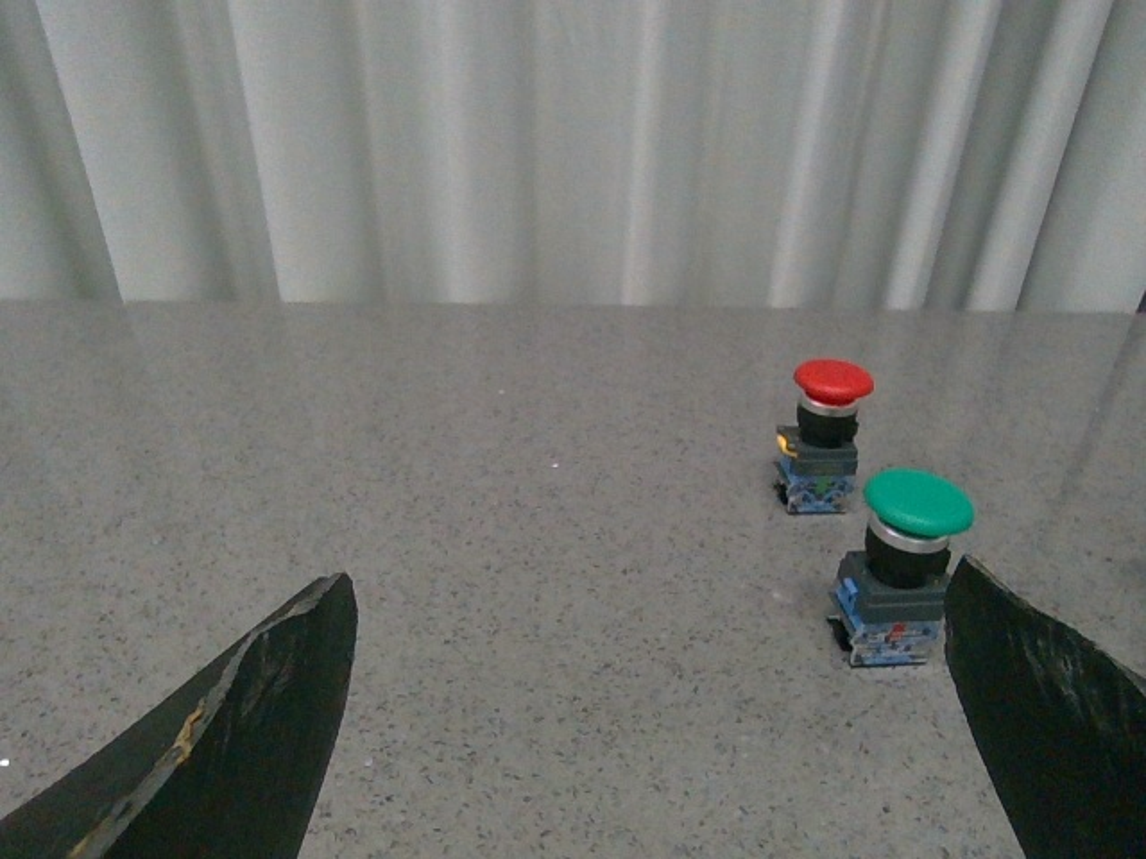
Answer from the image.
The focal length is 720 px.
How much is the width of the red-capped button at (833, 383), in m? Digits only. -> 0.038
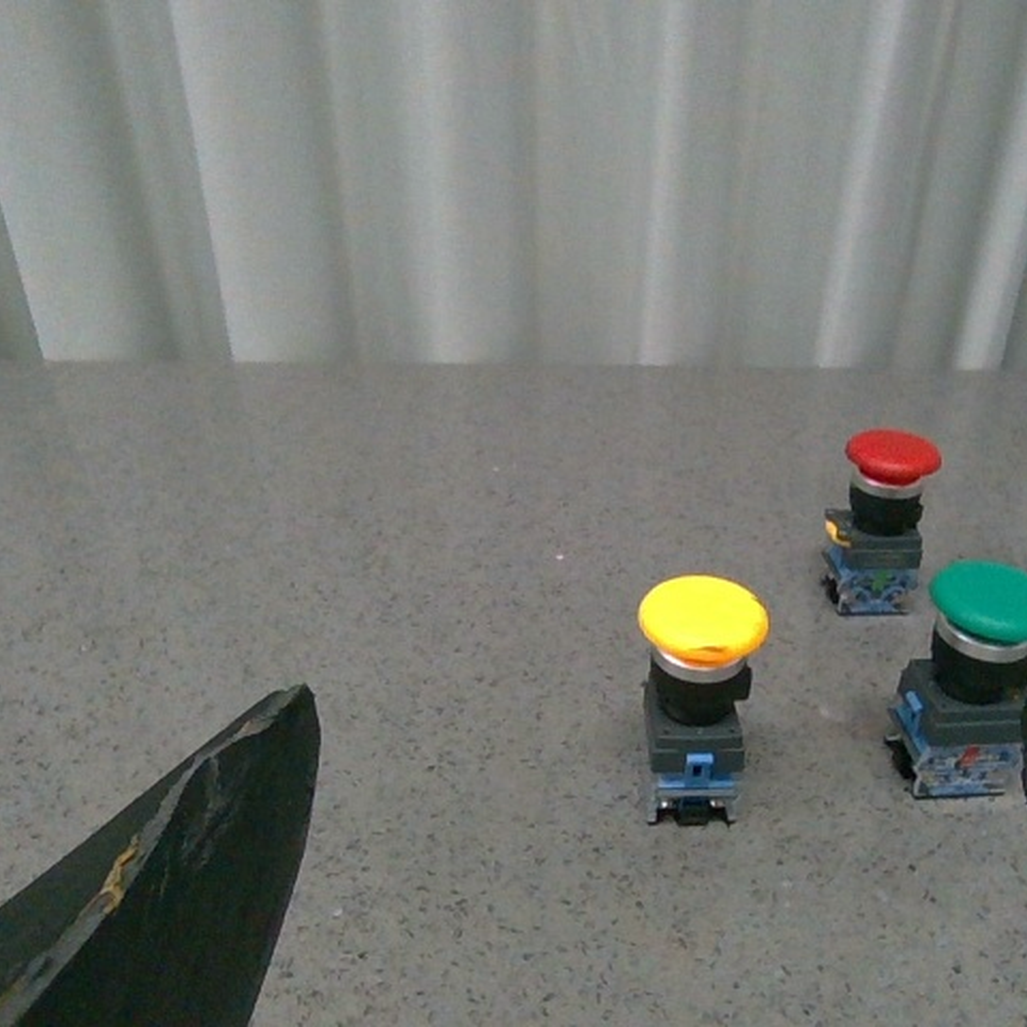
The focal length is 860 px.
How much is the width of the yellow button at (709, 621), in m? Digits only. -> 0.037
